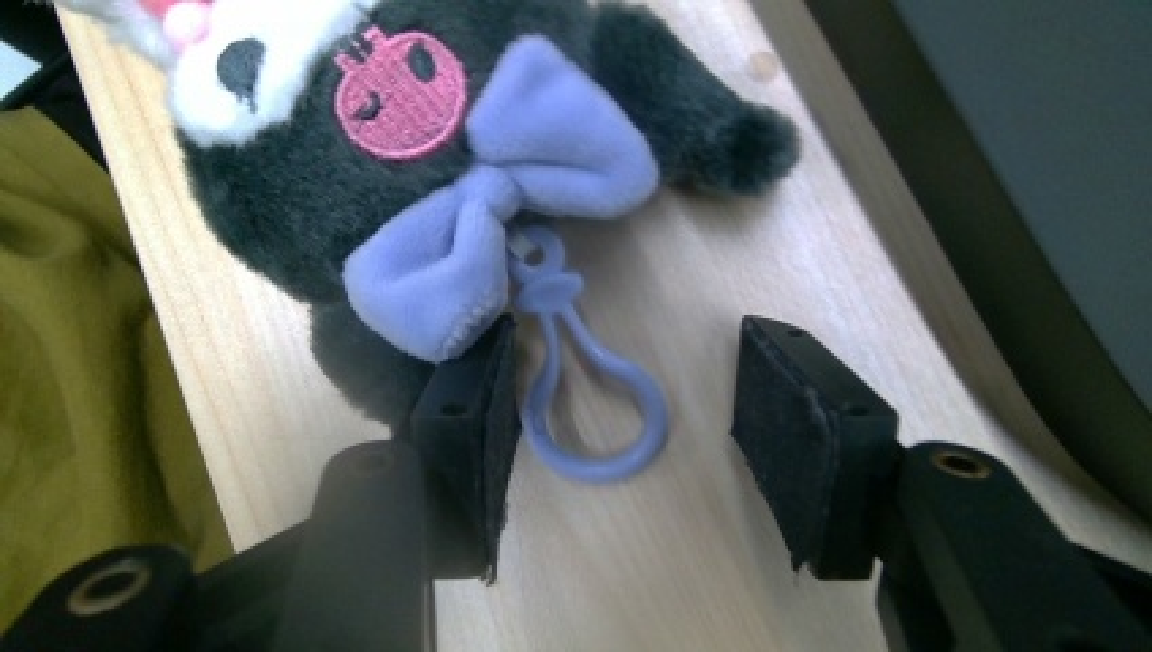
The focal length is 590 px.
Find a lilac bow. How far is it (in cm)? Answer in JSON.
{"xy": [566, 167], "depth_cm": 9.0}
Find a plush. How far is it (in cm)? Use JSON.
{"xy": [398, 123], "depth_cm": 8.5}
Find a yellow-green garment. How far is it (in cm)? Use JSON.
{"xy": [107, 487], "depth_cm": 18.6}
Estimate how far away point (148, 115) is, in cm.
14.8
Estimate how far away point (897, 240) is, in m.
0.11
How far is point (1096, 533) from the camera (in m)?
0.10
